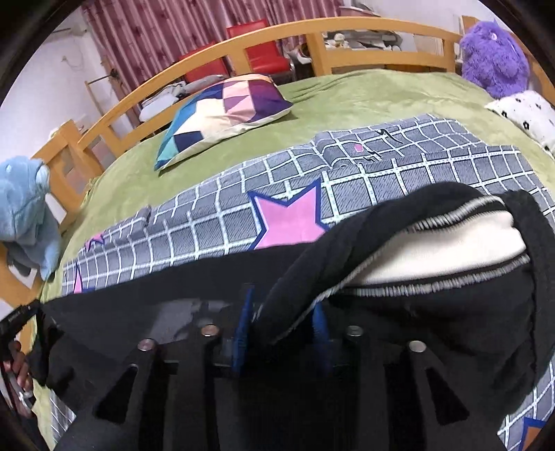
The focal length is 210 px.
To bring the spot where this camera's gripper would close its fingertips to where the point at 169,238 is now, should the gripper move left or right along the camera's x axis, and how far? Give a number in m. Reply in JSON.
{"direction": "left", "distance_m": 0.153}

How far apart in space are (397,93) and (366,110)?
0.620ft

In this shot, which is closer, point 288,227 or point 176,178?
point 288,227

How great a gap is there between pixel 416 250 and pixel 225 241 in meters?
0.20

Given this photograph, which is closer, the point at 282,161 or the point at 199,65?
the point at 282,161

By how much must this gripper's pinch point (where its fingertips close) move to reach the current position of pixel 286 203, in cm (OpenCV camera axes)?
(0.4, -7.2, 10.1)

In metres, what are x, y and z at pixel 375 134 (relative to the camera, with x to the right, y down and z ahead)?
(0.154, -0.168, 0.299)

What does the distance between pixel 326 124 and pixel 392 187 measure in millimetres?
243

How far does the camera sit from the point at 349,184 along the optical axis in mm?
219

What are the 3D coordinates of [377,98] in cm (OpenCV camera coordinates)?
(24.2, -35.0, 42.1)

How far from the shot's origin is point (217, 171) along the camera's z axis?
372 millimetres

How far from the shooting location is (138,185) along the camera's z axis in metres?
0.48

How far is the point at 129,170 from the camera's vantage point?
58.0cm

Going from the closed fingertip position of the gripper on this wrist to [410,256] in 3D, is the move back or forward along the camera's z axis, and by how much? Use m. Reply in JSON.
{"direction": "back", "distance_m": 0.030}

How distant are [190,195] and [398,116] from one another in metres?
0.44

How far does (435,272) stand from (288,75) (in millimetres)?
1558

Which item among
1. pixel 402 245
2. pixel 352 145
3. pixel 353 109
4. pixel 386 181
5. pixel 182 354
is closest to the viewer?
pixel 182 354

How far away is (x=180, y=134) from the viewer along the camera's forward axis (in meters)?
0.43

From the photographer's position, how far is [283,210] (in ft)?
0.75

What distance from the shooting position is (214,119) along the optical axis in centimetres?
42.6

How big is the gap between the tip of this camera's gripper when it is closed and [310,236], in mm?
98

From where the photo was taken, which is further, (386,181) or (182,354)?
(386,181)

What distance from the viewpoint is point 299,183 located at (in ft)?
0.76

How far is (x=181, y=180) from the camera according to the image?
40.2cm

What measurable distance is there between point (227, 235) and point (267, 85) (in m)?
0.44

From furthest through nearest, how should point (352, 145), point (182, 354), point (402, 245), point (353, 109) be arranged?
point (353, 109) → point (352, 145) → point (402, 245) → point (182, 354)

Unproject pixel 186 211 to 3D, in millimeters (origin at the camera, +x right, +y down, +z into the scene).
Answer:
(-128, -33, 265)
